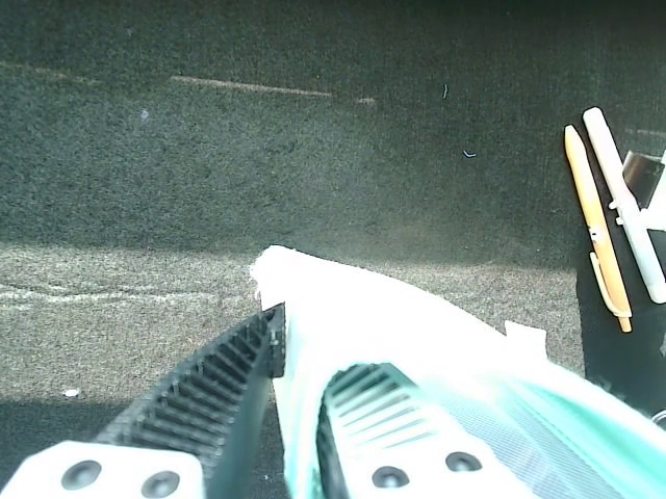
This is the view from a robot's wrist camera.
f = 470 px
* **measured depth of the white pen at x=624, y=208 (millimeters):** 250
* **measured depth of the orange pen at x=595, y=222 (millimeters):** 249
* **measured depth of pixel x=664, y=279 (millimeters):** 261
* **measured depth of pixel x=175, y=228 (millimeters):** 224
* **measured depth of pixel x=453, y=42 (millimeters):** 224
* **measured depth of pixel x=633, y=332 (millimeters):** 264
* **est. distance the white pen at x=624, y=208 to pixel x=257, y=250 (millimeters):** 193
